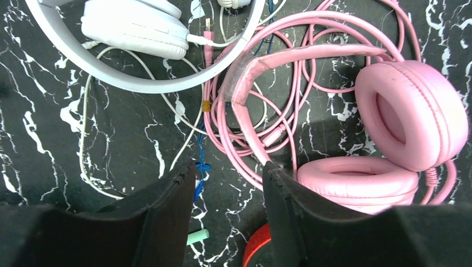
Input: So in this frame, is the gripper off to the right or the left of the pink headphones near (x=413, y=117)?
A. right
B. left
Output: B.
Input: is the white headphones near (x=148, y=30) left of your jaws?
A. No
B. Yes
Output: B.
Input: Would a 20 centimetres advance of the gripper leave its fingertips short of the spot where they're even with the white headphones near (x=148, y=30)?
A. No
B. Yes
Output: A.
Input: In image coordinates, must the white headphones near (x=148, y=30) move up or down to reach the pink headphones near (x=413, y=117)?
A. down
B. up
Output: A.
